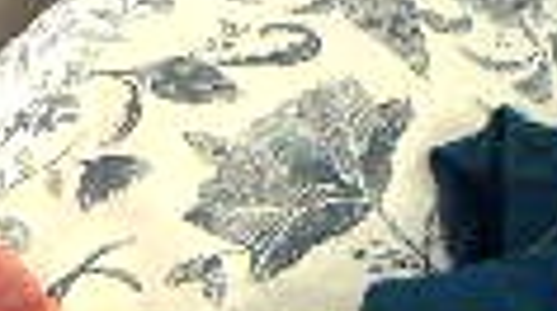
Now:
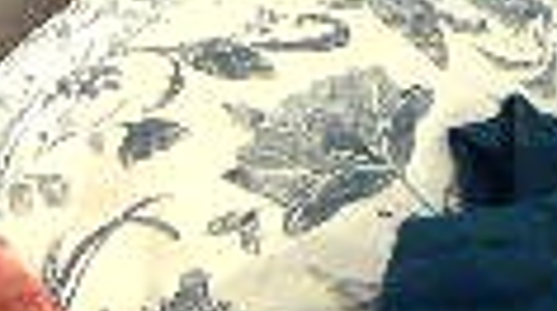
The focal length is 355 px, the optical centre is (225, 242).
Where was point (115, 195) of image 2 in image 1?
[75, 242]
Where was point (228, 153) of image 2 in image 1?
[189, 190]
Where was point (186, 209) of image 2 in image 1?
[147, 255]
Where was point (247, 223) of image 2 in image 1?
[211, 270]
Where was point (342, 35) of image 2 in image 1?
[312, 44]
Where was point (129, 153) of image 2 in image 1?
[87, 194]
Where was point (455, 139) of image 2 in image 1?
[436, 160]
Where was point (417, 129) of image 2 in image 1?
[395, 151]
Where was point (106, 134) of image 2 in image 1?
[63, 173]
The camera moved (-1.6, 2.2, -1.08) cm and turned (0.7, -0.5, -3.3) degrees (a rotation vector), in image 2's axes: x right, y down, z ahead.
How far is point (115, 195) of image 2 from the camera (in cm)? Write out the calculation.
Match in image 1: (75, 242)
Lens distortion: too large to triangulate
Estimated depth ≈ 18.1 cm
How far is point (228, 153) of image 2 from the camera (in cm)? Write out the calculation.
Match in image 1: (189, 190)
Lens distortion: small
Corrected for the turn = (189, 190) rotated by (-0.7, 0.5, 3.3) degrees = (195, 193)
Disparity in y = 193 − 153 = 40 px
Pixels from centre = 193 − 242 = -49 px
Depth = (focal length × move down − pixels from centre × move ahead) / disparity = (355 × 2.2 − (-49) × (-1.08)) / 40 = (781 − 52.92) / 40 = 728.08 / 40 = 18.2 cm
